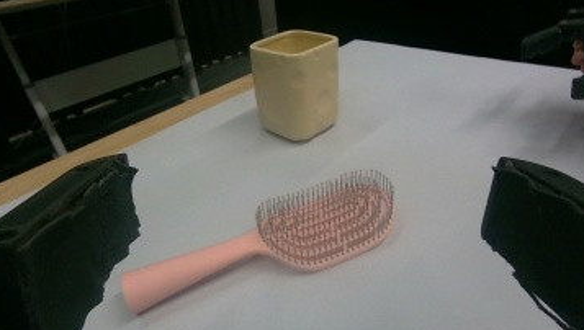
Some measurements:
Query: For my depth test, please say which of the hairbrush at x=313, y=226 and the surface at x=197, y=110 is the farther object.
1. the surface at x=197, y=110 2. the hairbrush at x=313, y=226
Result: 1
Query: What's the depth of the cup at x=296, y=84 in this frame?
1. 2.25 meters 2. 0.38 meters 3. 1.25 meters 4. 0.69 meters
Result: 2
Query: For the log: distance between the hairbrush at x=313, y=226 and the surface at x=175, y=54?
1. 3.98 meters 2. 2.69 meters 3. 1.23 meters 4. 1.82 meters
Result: 4
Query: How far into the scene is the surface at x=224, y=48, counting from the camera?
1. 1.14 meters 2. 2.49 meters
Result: 2
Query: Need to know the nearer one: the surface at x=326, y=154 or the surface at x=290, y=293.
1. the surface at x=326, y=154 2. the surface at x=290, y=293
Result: 2
